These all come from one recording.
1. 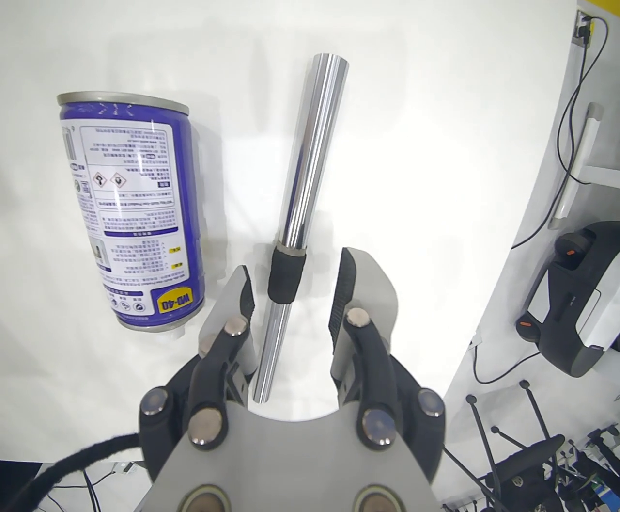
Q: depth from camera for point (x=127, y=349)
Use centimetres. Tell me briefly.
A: The camera is 16.4 cm from point (x=127, y=349).
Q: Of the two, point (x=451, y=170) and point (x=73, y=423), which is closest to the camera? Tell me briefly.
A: Looks like point (x=451, y=170).
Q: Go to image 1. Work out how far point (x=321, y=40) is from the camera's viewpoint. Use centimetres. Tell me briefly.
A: That's 10.3 cm.
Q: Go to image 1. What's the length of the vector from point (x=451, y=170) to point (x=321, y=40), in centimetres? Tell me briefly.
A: I'd say 10.3 cm.
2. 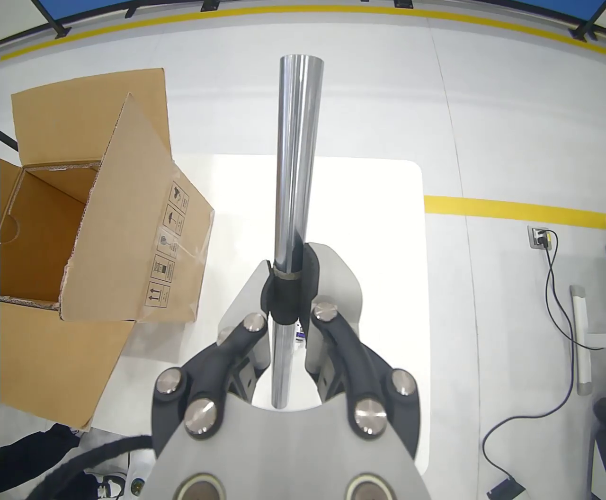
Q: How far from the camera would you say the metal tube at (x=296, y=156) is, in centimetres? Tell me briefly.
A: I'd say 8.9 cm.
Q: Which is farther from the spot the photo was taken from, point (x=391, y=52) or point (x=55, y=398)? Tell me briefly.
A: Point (x=391, y=52) is the farther one.
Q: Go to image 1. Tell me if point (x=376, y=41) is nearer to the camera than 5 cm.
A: nope
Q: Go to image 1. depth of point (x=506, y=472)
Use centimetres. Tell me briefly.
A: It's 99.4 cm away.
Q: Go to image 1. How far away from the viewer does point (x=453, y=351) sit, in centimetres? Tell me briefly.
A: Roughly 21.7 cm.
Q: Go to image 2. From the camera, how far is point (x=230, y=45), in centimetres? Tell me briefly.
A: It's about 156.5 cm away.
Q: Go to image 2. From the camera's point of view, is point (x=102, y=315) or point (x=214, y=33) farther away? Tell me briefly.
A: Point (x=214, y=33) is the more distant one.
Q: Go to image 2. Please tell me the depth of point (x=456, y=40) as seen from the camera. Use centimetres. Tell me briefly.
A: About 145.7 cm from the camera.
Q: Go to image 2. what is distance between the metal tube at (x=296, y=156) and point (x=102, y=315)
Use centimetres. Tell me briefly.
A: I get 24.8 cm.
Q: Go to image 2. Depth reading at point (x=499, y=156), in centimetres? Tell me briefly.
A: Somewhere near 118.8 cm.
